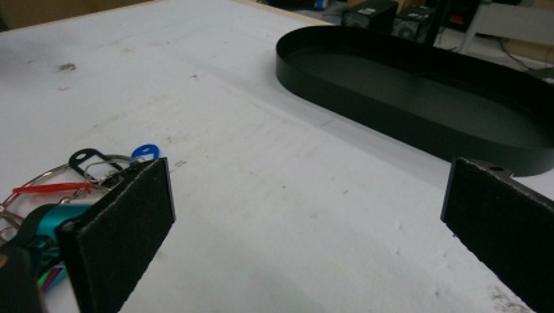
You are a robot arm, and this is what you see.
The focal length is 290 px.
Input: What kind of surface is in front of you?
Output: It is a white tabletop with some dirty marks and scuffs.
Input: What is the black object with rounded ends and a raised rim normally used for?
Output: Holding or carrying items
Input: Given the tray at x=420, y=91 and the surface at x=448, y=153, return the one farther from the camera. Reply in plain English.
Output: It would be the tray at x=420, y=91.
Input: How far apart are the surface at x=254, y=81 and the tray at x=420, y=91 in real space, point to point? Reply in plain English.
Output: It's about 18.6 centimeters.
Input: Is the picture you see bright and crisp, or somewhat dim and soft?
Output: Somewhat dim and soft
